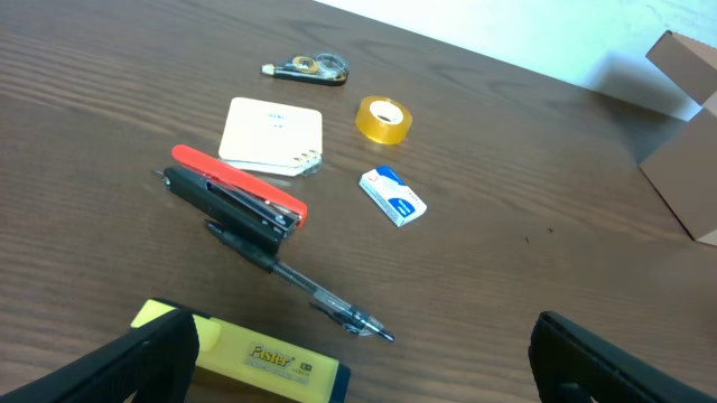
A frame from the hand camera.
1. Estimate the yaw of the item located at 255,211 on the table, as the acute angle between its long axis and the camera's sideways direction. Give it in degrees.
26°
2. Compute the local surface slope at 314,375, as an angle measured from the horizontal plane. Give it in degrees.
4°
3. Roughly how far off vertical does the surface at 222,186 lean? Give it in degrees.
79°
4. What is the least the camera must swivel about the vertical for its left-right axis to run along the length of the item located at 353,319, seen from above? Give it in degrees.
28°
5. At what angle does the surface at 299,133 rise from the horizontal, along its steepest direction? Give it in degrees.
1°
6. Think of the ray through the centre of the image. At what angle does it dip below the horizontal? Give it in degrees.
46°
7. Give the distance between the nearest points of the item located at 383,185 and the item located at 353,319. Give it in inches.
3 inches
